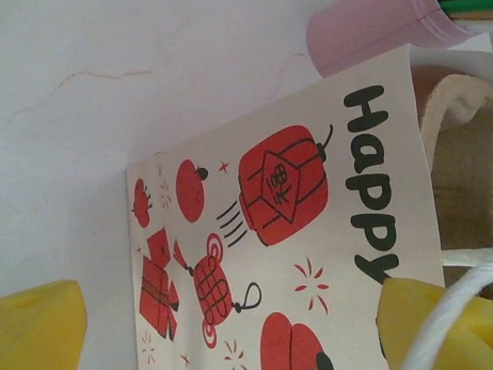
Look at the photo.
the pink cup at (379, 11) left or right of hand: Right
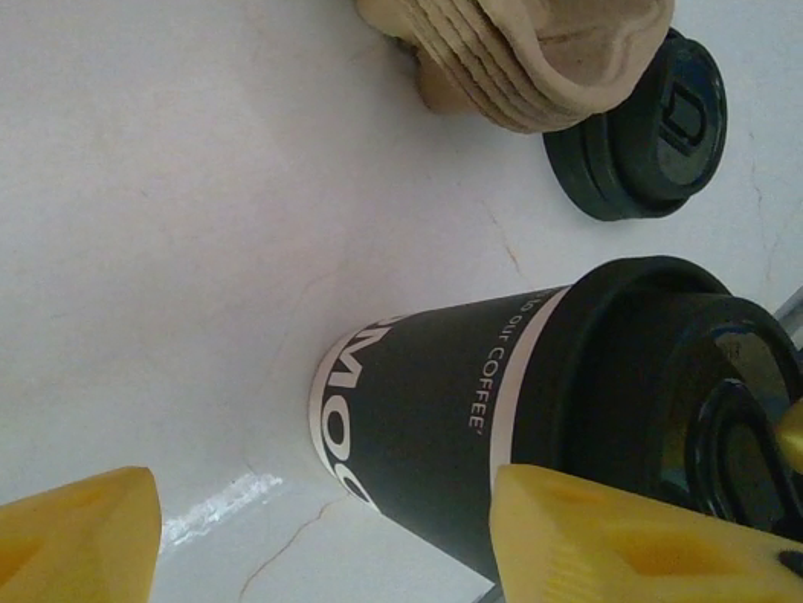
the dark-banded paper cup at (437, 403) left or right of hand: Right
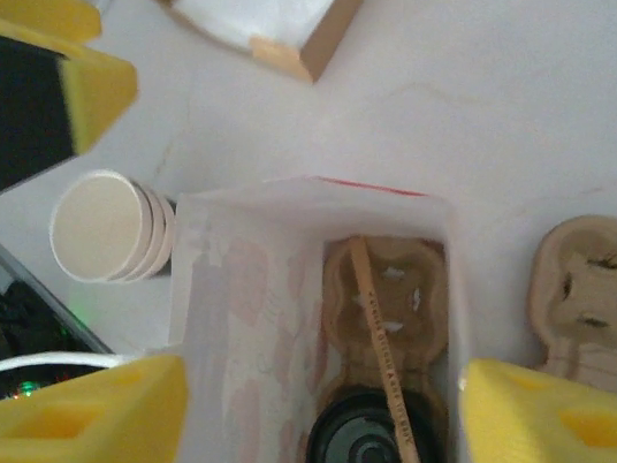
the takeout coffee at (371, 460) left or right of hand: Right
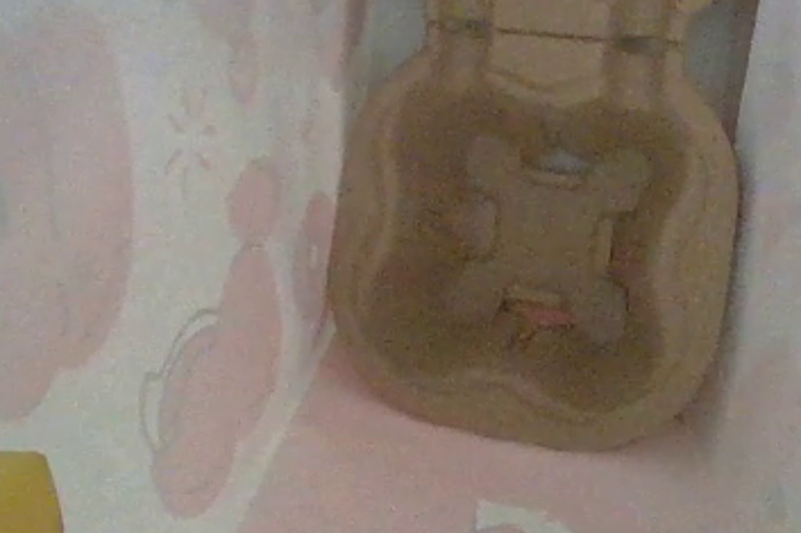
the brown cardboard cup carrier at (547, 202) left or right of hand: Right
